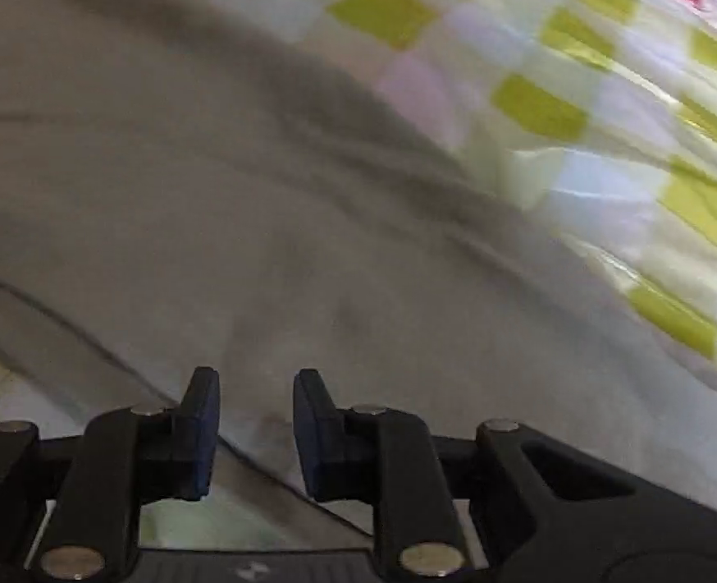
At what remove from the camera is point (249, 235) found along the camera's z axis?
22.7 cm

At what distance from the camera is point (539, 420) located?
0.214 m

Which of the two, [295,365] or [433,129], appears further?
[433,129]

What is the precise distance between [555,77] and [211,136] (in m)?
0.233

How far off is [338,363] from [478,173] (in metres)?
0.140

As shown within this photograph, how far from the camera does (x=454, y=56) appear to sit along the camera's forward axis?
0.340m

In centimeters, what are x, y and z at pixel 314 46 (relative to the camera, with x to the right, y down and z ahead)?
(-2.1, -13.3, 31.5)

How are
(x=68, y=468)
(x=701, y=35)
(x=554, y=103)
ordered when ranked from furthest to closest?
1. (x=701, y=35)
2. (x=554, y=103)
3. (x=68, y=468)

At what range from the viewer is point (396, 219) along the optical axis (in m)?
0.262

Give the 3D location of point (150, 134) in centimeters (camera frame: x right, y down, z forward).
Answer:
(-8.8, -6.7, 24.5)

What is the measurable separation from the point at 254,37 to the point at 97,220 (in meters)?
0.133

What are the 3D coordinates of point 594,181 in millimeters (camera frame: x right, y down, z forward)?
(128, -56, 307)

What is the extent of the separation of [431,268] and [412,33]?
167 millimetres

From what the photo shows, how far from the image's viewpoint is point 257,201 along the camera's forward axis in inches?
9.46

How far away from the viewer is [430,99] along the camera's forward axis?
31.4 centimetres

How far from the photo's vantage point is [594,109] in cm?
35.0

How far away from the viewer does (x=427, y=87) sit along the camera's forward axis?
31.9 centimetres

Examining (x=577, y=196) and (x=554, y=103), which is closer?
(x=577, y=196)

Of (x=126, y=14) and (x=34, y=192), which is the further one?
(x=126, y=14)

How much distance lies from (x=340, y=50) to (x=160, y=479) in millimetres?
283

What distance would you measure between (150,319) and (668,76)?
1.346ft

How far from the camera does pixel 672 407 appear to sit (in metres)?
0.230

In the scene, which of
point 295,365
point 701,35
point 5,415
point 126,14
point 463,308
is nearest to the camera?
point 5,415
